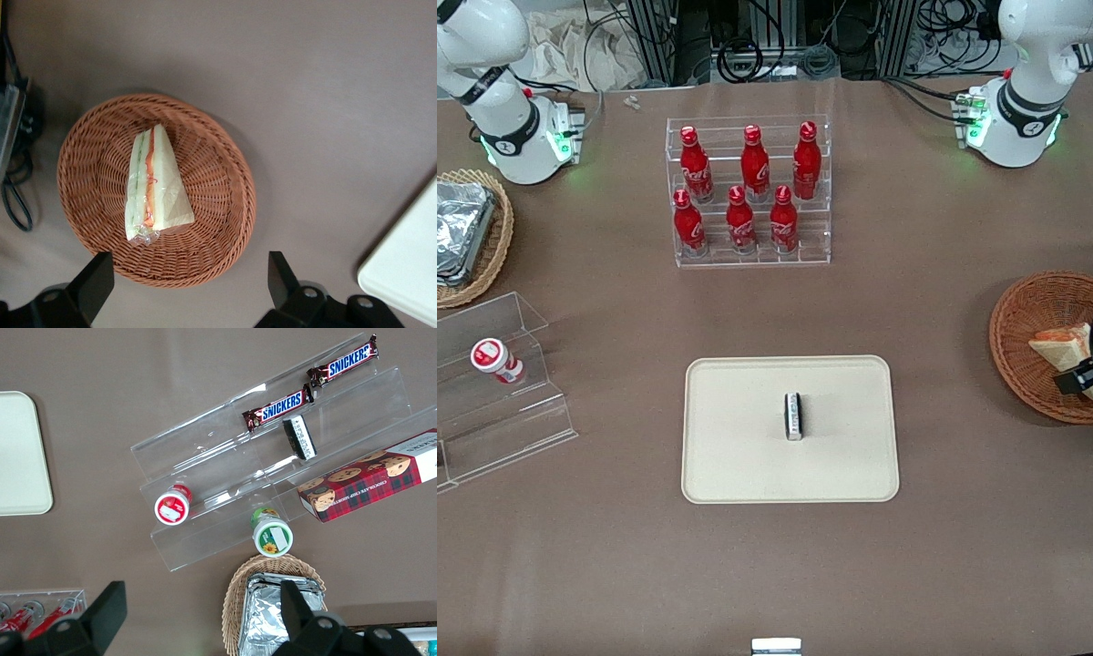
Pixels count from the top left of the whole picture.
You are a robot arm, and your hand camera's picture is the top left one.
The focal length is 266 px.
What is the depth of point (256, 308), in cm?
46.3
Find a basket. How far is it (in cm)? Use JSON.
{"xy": [224, 224], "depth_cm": 41.1}
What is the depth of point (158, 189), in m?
0.315
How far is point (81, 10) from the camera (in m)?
0.360
